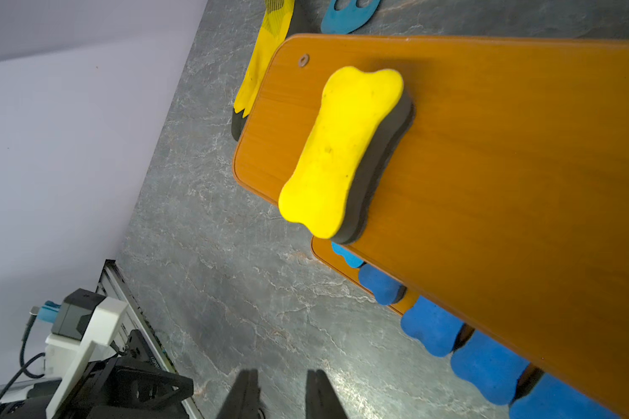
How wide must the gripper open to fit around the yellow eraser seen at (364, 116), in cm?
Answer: Somewhere near 3.7 cm.
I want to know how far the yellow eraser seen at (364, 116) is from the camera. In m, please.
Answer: Looks like 0.118 m.
